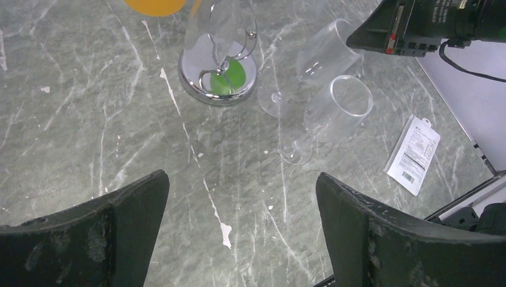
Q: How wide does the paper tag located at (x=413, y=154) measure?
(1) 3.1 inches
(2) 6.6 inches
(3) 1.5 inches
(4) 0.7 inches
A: 1
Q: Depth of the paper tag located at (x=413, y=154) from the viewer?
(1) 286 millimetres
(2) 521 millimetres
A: 2
